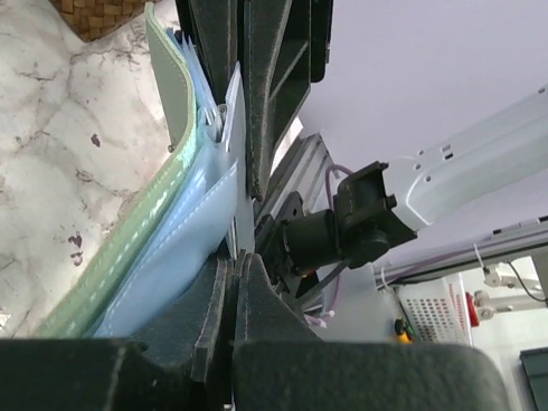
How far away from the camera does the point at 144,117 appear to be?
1.195 feet

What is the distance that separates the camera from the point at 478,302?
54.99 inches

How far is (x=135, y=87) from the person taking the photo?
0.366 metres

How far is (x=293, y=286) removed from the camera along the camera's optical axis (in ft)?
1.618

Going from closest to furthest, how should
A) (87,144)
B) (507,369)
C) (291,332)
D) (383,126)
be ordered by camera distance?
(291,332)
(87,144)
(383,126)
(507,369)

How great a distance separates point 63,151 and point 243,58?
16.9cm

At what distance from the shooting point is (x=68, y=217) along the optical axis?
0.871ft

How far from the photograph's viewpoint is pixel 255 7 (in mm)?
157

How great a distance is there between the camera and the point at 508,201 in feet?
2.436

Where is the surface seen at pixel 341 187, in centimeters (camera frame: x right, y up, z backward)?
(7.3, 2.0, -48.0)

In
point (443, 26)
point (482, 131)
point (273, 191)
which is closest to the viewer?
point (482, 131)

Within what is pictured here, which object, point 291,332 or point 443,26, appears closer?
point 291,332

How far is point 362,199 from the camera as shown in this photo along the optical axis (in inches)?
17.81

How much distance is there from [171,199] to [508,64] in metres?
0.685

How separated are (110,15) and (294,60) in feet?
0.609

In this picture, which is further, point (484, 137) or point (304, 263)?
point (304, 263)

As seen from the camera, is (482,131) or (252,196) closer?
(252,196)

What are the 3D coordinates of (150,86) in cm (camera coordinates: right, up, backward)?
(-11.0, 10.6, -38.4)

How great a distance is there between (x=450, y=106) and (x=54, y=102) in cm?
59.9

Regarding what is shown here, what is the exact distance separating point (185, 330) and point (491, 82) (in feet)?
2.337

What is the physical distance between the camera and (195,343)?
7.3 cm

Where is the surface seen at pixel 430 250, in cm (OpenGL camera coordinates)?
(28.4, -8.3, -80.8)

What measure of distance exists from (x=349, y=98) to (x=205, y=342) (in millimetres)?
700
